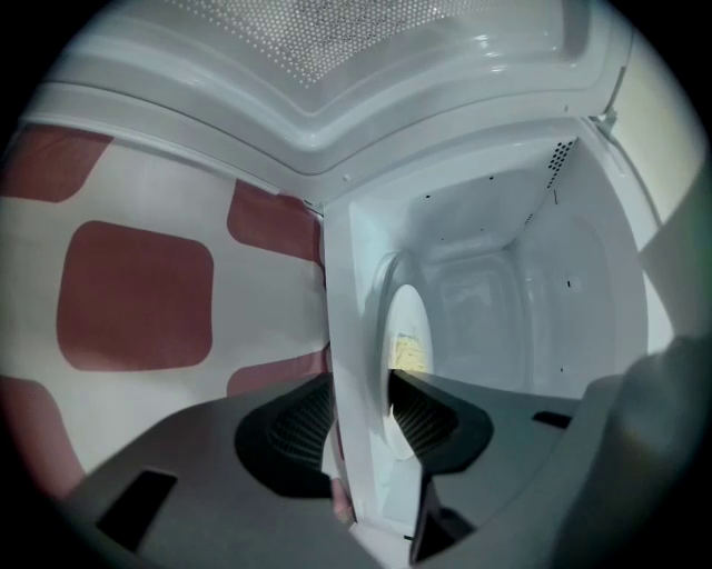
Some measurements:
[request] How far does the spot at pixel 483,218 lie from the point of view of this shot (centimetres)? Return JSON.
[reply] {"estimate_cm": 17.9}
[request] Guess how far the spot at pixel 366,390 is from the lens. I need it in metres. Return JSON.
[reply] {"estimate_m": 0.100}
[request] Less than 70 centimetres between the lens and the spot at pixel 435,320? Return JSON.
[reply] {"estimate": true}
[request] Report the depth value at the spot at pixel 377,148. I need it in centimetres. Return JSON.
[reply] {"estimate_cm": 8.0}
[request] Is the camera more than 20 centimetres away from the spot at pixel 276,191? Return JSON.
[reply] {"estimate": false}
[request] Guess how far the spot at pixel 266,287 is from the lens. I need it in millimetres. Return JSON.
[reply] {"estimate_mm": 105}
